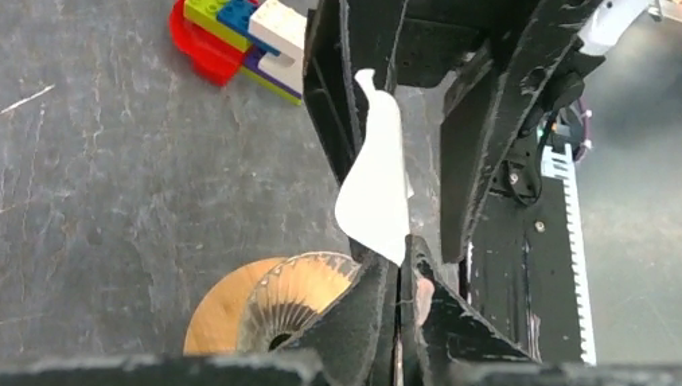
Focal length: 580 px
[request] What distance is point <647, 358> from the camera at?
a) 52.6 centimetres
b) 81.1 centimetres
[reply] a
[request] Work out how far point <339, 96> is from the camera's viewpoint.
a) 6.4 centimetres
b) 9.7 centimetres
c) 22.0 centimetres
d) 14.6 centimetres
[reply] c
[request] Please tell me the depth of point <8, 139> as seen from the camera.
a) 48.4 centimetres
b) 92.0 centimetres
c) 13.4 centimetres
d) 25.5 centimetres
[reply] a
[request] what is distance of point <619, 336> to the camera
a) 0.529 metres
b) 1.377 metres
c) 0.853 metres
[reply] a
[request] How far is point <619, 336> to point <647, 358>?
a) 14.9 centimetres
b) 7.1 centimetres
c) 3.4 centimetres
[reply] c
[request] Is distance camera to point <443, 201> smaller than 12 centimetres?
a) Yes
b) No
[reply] b
